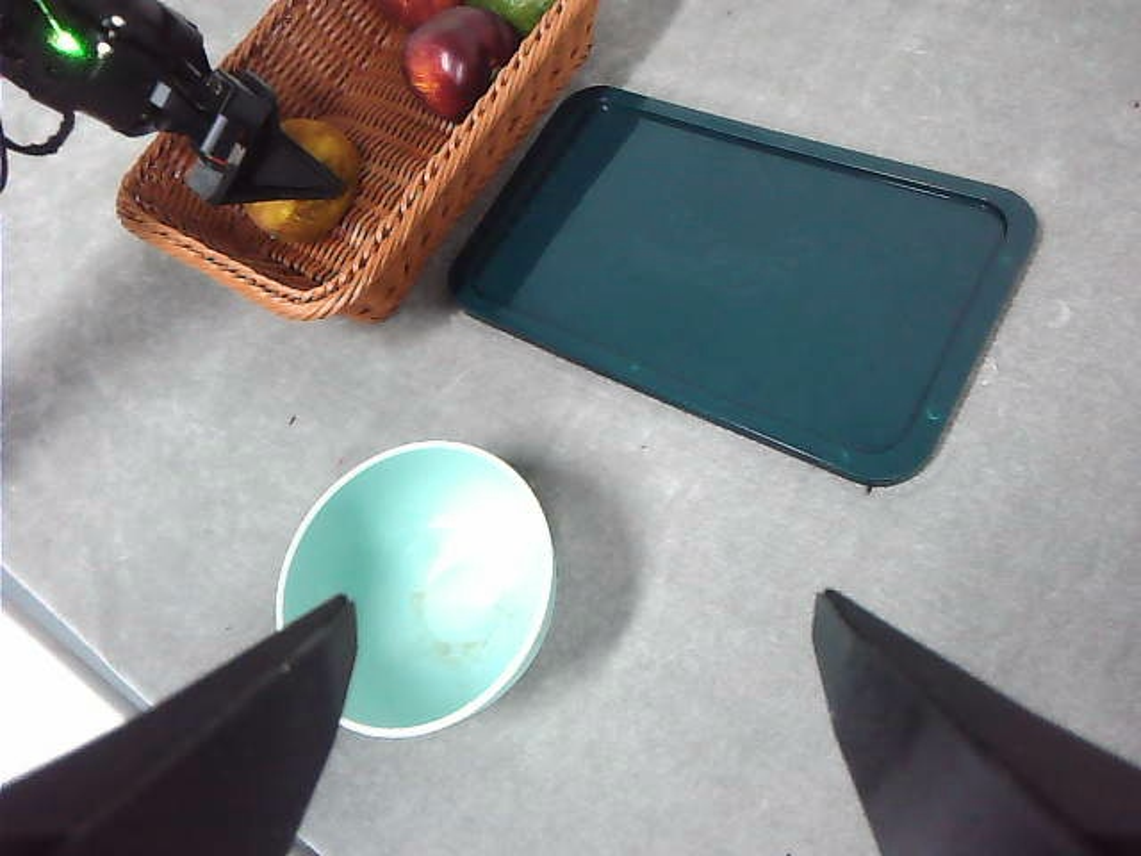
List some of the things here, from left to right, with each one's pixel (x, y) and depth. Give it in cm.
1. brown wicker basket: [337, 61]; 51.6 cm
2. mint green bowl: [443, 553]; 39.0 cm
3. red apple: [453, 57]; 43.4 cm
4. dark green tray: [833, 307]; 38.5 cm

